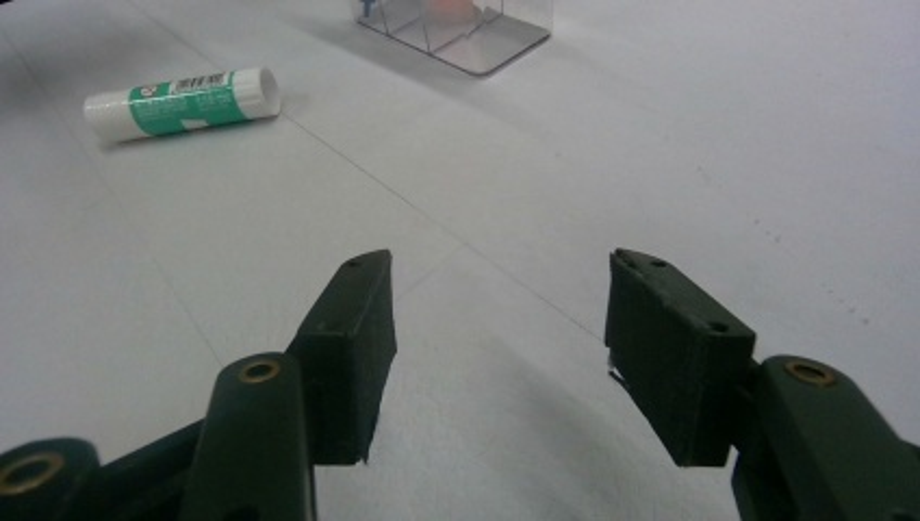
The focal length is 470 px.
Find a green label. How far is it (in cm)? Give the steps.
Location: (189, 103)
Opposite edges: (182, 82), (189, 129)
Span in the image = sqrt((189 - 182)**2 + (129 - 82)**2) = 48 px
Real span ~ 2.3 cm
Distance = focal length * real span / span in the image = 470 * 2.3 / 48 = 22.5 cm
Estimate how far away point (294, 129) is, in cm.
24.5
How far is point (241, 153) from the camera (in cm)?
23.8
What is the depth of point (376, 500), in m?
0.128
